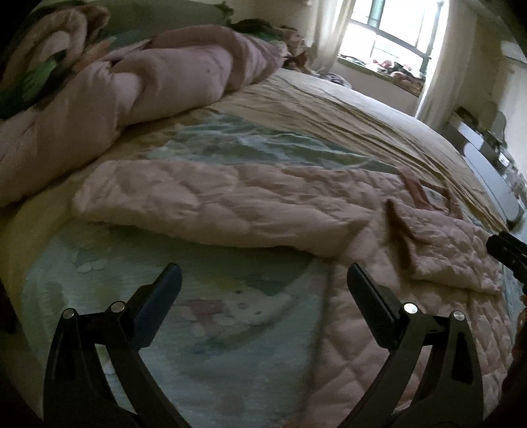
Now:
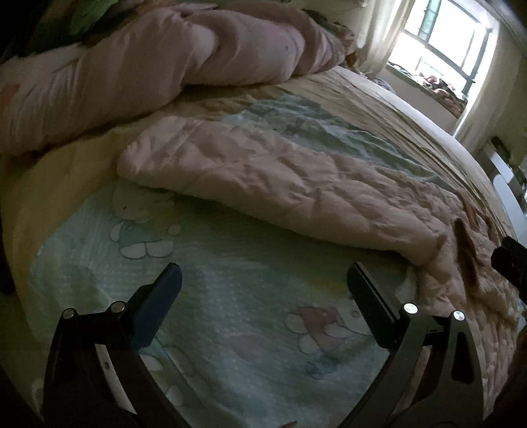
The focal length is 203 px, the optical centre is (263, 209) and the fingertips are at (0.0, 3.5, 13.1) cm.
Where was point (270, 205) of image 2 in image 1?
[162, 223]
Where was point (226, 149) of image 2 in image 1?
[137, 185]
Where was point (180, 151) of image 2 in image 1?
[108, 192]
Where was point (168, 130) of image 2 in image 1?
[103, 175]
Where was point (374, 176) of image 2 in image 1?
[273, 179]
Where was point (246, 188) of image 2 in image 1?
[145, 213]
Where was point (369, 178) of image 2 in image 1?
[267, 182]
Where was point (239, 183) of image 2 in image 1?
[139, 210]
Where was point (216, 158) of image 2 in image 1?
[131, 193]
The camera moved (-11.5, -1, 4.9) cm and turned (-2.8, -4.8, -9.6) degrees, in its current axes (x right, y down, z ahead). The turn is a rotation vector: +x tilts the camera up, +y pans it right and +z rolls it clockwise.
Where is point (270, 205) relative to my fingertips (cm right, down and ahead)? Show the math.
In image 1: (162, 223)
Lens distortion: too large to triangulate
Depth: about 20.3 cm
Right of the camera = (x - centre x) * depth / focal length = (270 - 263) * 20.3 / 203 = 0.7 cm
Down from the camera = (y - centre y) * depth / focal length = (205 - 209) * 20.3 / 203 = -0.4 cm
Offset = (right, down, depth) - fingertips = (0.7, -0.4, 20.3) - (0.0, 3.5, 13.1) = (0.7, -3.9, 7.2) cm
Between the fingers? no
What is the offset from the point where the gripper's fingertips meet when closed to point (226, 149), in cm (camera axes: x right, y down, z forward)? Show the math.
In image 1: (137, 185)
Lens distortion: too large to triangulate
Depth: about 23.5 cm
Right of the camera: about -4.4 cm
Down from the camera: about -7.2 cm
Offset = (right, down, depth) - fingertips = (-4.4, -7.2, 23.5) - (0.0, 3.5, 13.1) = (-4.4, -10.7, 10.4) cm
Between the fingers? no
